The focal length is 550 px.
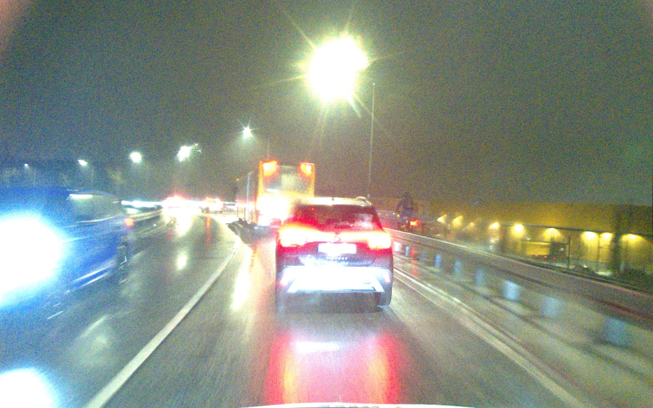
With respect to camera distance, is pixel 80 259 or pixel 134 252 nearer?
pixel 80 259

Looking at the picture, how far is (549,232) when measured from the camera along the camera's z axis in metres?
12.9

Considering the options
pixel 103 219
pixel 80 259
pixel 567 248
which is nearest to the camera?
pixel 80 259

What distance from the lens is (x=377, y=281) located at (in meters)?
7.05

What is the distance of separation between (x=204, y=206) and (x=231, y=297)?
163ft

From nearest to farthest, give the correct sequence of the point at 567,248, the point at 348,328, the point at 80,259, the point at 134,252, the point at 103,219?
1. the point at 348,328
2. the point at 80,259
3. the point at 103,219
4. the point at 134,252
5. the point at 567,248

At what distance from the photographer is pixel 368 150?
23.2ft

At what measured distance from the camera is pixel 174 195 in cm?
7343

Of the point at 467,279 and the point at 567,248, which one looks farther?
the point at 567,248

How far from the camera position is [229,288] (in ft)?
30.3

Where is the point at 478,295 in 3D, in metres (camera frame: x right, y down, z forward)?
(2.22, 1.37, 8.30)

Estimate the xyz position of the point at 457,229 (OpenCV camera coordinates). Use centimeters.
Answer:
(435, 94, 1900)

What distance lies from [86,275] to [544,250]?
397 inches

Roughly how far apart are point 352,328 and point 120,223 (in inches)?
187

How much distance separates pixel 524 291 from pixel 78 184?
7.22 metres

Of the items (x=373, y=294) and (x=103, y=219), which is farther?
(x=103, y=219)

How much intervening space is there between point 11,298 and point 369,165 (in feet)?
15.0

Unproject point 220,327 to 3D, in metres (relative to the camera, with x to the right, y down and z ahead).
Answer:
(-1.33, 1.44, 6.55)

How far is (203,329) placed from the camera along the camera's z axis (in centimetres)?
647

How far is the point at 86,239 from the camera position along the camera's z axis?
305 inches

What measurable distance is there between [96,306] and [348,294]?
3.66m

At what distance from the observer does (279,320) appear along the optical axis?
678 cm

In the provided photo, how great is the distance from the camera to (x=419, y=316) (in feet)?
23.0
